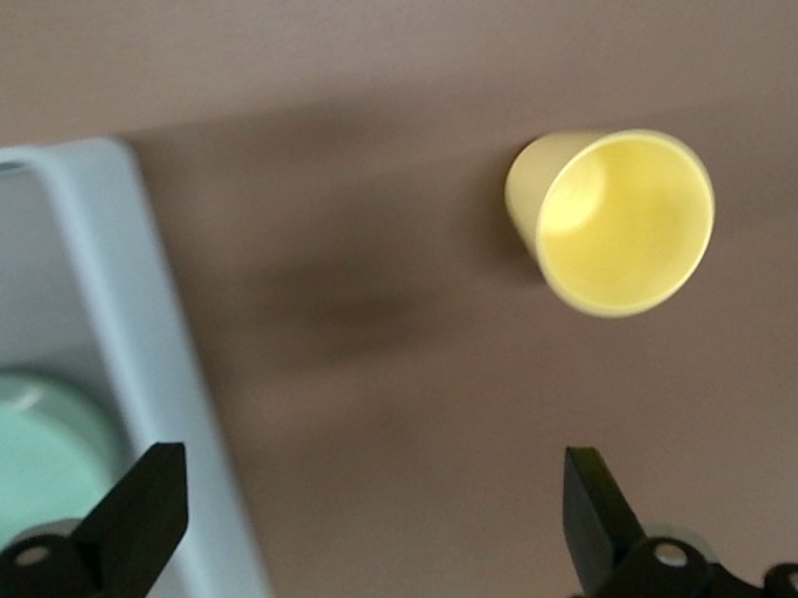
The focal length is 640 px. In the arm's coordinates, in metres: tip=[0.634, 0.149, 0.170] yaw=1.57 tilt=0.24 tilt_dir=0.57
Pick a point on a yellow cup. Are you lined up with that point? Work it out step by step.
Yellow cup: pixel (612, 223)
Where the gripper would land: (354, 241)
Error right in the image ≈ 0.133 m
Error up in the image ≈ 0.006 m
Image right, in the arm's axes = (cos(yaw), sin(yaw)) = (cos(1.57), sin(1.57)) = (0.001, 1.000)
Image up, in the arm's axes = (-sin(yaw), cos(yaw)) = (-1.000, 0.001)
Move = error right * image right + error up * image up = 0.133 * (0.001, 1.000) + 0.006 * (-1.000, 0.001) = (-0.006, 0.133) m
Goal = tip + move = (0.634, 0.149) + (-0.006, 0.133) = (0.628, 0.282) m
Length of the move = sqrt((-0.006)^2 + 0.133^2) = 0.133 m
Lined up (within 0.02 m)? 0.133 >= 0.02, so no
